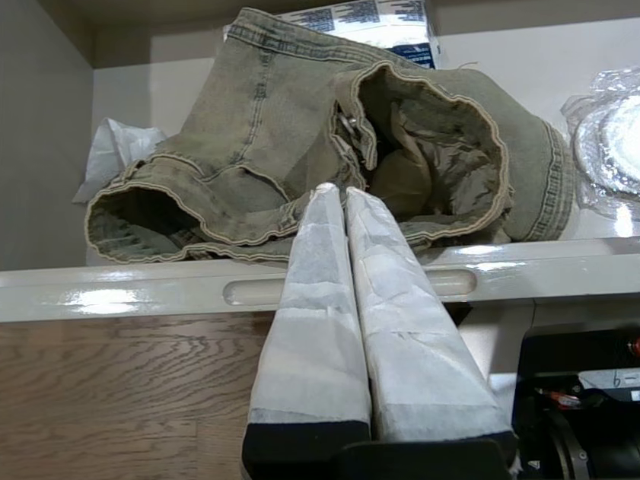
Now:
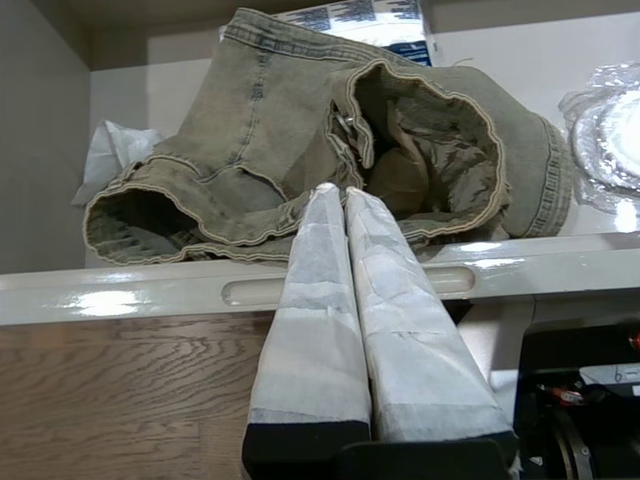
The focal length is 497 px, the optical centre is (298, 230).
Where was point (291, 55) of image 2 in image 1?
[295, 56]
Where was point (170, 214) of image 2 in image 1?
[172, 212]
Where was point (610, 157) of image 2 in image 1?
[612, 162]
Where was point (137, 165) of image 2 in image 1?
[139, 163]
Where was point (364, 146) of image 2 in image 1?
[368, 147]
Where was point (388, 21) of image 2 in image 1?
[392, 23]
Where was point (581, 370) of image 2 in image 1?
[580, 375]
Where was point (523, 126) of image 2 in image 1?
[525, 130]
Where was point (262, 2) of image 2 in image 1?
[265, 2]
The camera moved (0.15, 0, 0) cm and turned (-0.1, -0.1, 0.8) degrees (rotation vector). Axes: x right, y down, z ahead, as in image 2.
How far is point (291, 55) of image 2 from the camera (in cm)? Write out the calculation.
Match in image 1: (295, 56)
Lens distortion: small
Without the rotation = (295, 56) rotated by (0.1, 0.1, -0.8) degrees = (293, 55)
Disparity in x = 293 − 291 = 2 px, too small to triangulate
Depth ≈ 44.2 cm
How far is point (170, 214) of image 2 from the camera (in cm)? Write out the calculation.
Match in image 1: (172, 212)
Lens distortion: small
Without the rotation = (172, 212) rotated by (0.1, 0.1, -0.8) degrees = (173, 213)
Disparity in x = 173 − 170 = 3 px, too small to triangulate
Depth ≈ 36.1 cm
